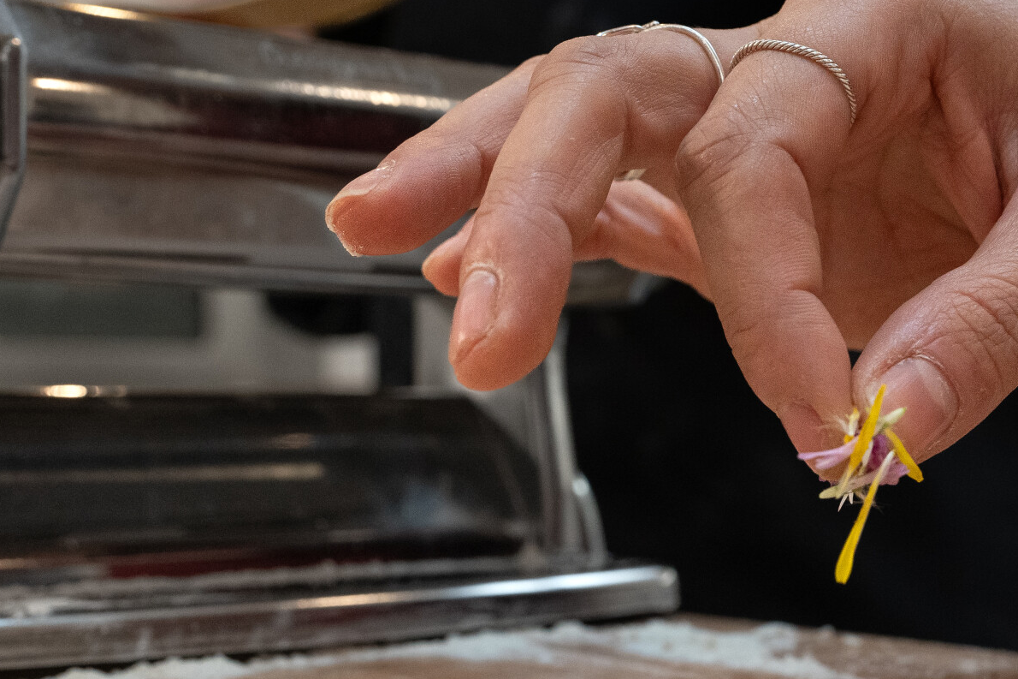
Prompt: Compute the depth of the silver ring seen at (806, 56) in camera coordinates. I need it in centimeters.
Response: 34.0 centimeters

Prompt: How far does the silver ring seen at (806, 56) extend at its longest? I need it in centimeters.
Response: 1.9 centimeters

